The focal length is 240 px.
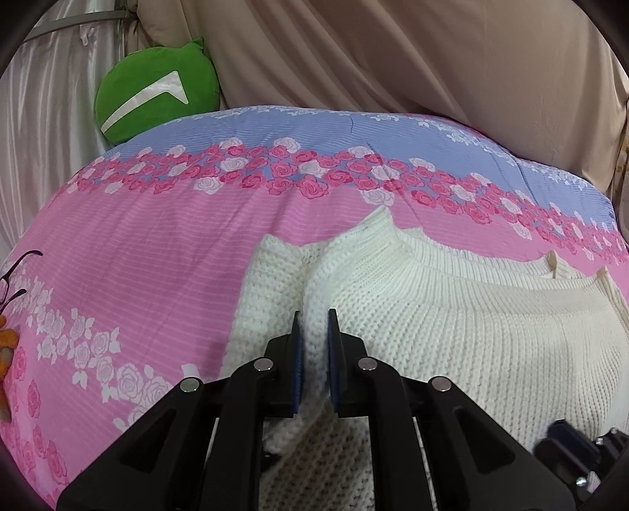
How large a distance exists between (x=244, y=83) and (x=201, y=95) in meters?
0.10

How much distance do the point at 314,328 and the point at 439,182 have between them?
0.24 meters

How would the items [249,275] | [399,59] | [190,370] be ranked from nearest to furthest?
[190,370]
[249,275]
[399,59]

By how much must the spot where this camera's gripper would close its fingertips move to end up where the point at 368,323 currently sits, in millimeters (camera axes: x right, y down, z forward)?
(32, 3, 0)

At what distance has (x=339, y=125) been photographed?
322 millimetres

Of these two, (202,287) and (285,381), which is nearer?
(285,381)

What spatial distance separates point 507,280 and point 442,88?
0.42 meters

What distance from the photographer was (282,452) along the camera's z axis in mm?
84

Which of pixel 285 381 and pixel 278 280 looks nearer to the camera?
pixel 285 381

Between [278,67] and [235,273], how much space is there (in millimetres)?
480

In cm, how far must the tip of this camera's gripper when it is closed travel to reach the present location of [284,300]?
1.9

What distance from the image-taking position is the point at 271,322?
0.12m

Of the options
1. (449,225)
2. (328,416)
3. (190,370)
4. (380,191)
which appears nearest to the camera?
(328,416)

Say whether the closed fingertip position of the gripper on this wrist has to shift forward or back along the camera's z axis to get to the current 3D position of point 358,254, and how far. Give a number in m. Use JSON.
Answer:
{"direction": "forward", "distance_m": 0.035}

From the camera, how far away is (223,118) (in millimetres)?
351

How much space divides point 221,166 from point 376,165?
18.6 centimetres

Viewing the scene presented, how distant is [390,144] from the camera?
12.00 inches

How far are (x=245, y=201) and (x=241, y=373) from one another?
0.17m

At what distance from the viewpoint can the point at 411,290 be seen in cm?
15.1

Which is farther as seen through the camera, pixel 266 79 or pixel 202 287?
pixel 266 79

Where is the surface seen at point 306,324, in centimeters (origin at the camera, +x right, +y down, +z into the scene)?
(-0.4, 3.3, 11.5)

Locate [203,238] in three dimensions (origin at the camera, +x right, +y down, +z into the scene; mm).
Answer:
(-89, -15, 182)

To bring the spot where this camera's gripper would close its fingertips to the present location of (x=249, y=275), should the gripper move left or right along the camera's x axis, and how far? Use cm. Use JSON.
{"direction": "left", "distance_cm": 4.0}

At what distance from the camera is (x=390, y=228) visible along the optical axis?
0.618 ft

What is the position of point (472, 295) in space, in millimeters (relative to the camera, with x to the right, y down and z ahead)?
(119, 28, 150)

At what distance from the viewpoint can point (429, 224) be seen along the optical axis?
0.663 ft

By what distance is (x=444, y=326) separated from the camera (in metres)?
0.13
